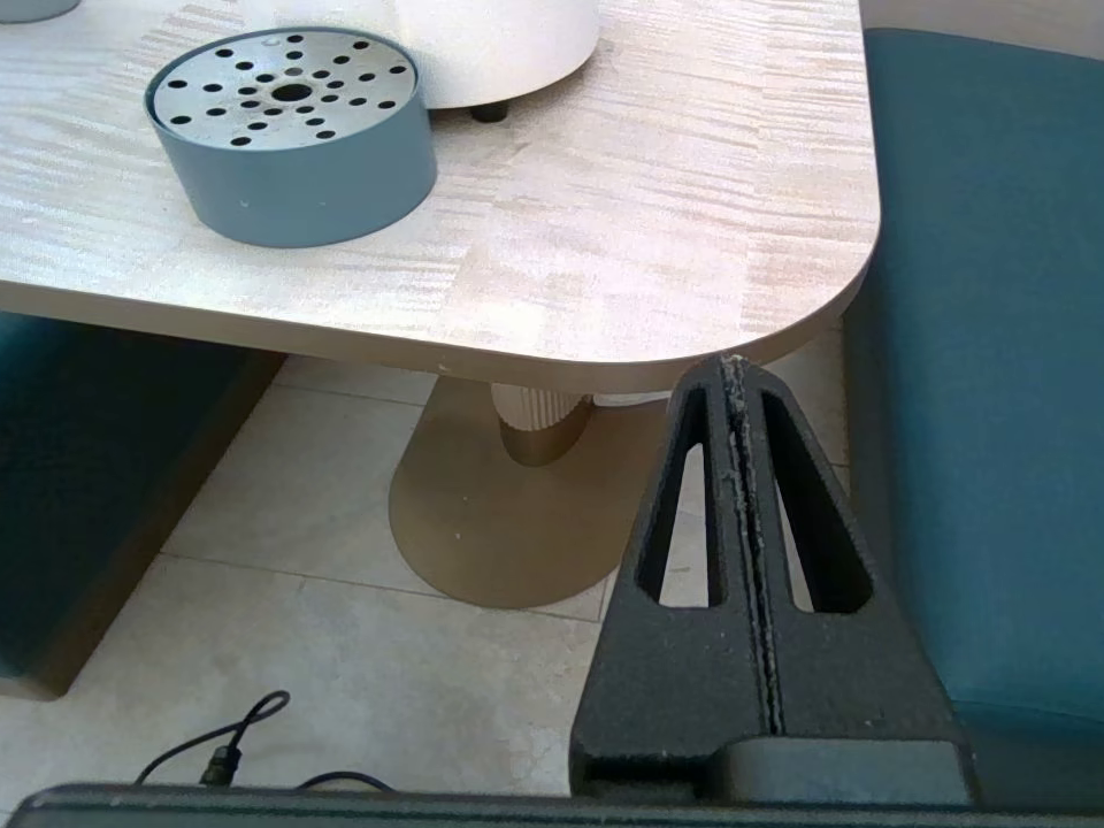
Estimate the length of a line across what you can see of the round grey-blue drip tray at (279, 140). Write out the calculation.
Physical span ≈ 12.0 cm
Endpoints: (172, 164), (425, 108)
Span in pixels = √((425 - 172)² + (164 - 108)²) = 259 px
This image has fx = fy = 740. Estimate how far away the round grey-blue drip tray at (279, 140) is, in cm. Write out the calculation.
Distance = focal length × physical span / span in pixels = 740 × 12.0 / 259 = 34.3 cm
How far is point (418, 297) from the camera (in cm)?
36.6
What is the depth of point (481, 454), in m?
1.046
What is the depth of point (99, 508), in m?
0.862
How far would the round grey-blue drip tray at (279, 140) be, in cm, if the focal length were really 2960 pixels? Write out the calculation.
Distance = focal length × physical span / span in pixels = 2960 × 12.0 / 259 = 137.1 cm
